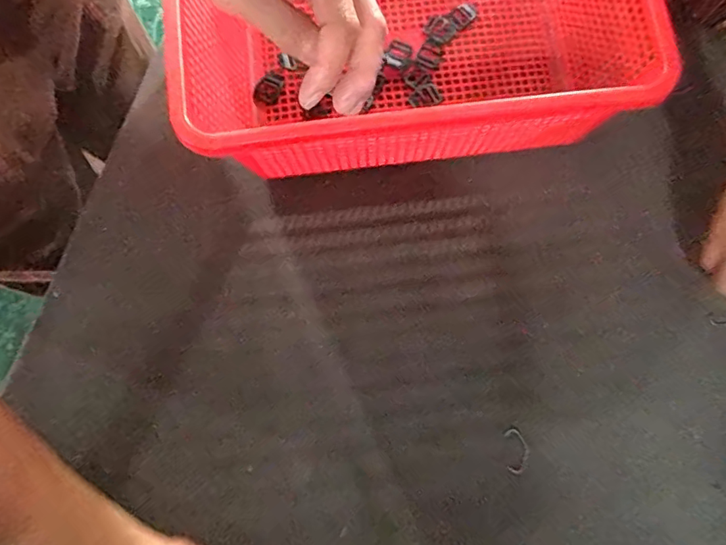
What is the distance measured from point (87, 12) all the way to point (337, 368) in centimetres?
37.5

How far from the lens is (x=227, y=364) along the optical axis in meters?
0.426

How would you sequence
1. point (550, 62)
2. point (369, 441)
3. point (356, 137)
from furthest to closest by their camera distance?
point (550, 62) > point (369, 441) > point (356, 137)

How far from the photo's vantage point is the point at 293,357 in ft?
1.405

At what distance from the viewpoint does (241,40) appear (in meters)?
0.469

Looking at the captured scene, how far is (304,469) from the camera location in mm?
405

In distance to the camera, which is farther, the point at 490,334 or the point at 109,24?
the point at 109,24

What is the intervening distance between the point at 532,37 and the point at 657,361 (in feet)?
1.025

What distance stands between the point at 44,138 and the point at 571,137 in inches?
18.43

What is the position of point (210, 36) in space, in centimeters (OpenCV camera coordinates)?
(-13.5, -21.0, 46.4)

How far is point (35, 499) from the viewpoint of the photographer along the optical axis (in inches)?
12.32

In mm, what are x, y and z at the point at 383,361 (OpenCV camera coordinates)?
(18, 75, 423)

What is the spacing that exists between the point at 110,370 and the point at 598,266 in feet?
1.350

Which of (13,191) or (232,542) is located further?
(13,191)

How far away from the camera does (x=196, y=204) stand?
17.63 inches

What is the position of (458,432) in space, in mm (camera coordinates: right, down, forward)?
(77, 129, 404)

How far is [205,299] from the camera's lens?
0.435 m

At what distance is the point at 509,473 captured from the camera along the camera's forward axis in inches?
15.38

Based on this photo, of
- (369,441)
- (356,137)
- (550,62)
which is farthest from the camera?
(550,62)

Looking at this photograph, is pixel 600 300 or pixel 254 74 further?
pixel 254 74

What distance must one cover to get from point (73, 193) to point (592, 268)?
20.08 inches

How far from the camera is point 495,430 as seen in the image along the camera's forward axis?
399 millimetres

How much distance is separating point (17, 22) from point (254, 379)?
0.351m
